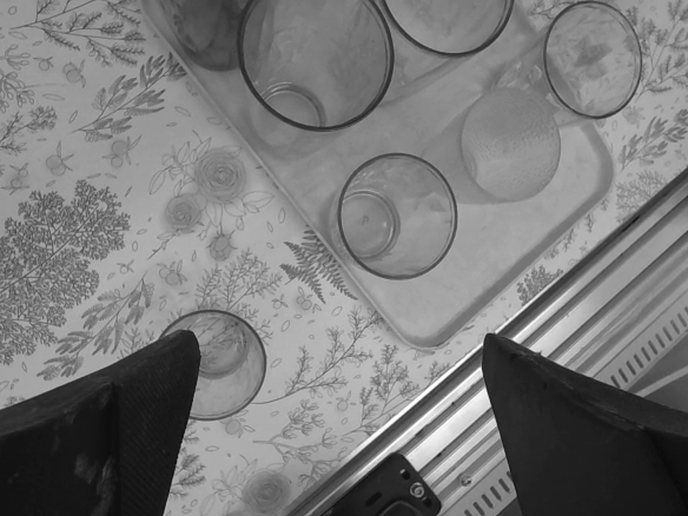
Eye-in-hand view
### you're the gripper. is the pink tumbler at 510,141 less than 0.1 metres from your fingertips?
nope

